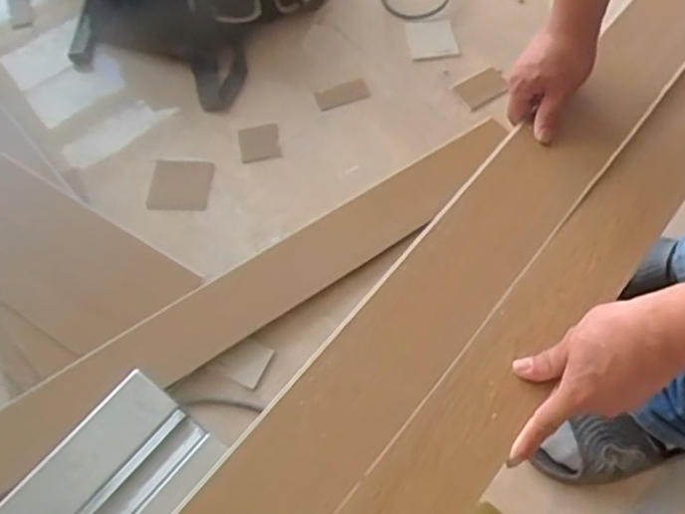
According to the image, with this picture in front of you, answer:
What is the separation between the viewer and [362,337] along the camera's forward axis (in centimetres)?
57.3

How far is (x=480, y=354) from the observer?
56.4cm

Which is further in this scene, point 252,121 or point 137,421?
point 252,121

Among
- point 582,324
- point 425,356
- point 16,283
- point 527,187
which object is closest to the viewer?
point 582,324

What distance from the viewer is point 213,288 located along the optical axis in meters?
0.899

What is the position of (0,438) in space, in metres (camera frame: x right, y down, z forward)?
(-0.436, 0.232, 0.805)

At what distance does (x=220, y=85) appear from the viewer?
1.133 m

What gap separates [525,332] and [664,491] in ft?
1.220

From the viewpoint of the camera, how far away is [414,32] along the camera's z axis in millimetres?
1192

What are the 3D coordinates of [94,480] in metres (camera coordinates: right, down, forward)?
(-0.206, 0.185, 0.523)

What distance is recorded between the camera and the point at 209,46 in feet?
3.833

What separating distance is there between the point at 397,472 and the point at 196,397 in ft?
1.290

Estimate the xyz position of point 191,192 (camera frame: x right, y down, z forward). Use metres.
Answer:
(-0.244, -0.104, 1.016)

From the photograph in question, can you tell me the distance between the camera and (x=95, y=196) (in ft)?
3.520

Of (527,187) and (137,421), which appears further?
(527,187)

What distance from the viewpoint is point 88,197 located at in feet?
3.474

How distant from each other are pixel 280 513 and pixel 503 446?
19.2 cm

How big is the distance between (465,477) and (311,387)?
0.149 m

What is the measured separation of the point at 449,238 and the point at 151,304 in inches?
27.35

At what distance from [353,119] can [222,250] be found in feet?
1.126

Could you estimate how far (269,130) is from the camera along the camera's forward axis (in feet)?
3.510

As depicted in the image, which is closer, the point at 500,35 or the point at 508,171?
the point at 508,171

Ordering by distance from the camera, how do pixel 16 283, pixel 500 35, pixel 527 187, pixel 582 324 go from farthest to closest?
1. pixel 500 35
2. pixel 16 283
3. pixel 527 187
4. pixel 582 324
